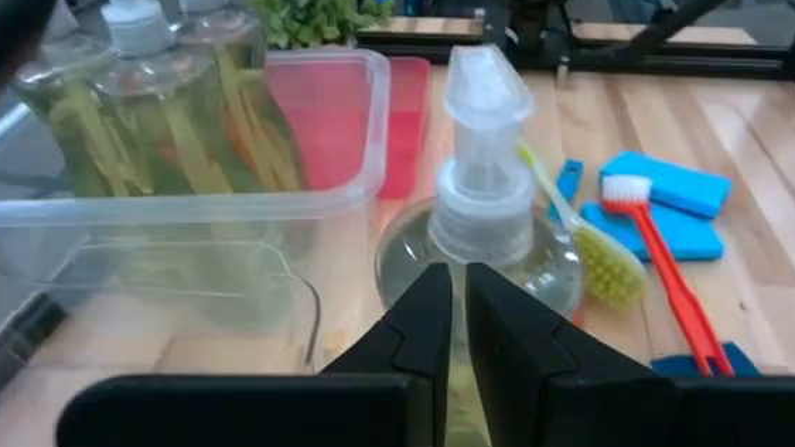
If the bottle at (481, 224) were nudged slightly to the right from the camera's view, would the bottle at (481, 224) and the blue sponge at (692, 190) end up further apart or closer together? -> closer together
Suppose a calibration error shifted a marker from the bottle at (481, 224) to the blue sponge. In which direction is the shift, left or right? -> right
